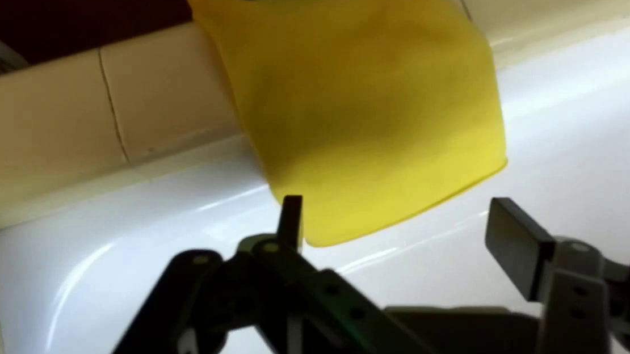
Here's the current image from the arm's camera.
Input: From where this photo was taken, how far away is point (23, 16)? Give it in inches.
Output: 43in.
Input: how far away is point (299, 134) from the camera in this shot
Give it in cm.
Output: 17cm.
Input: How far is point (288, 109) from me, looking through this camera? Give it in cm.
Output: 17cm.
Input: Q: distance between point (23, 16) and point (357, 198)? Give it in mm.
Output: 1266mm.
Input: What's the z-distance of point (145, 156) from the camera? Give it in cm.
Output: 17cm.
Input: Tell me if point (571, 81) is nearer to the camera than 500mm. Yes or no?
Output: Yes.
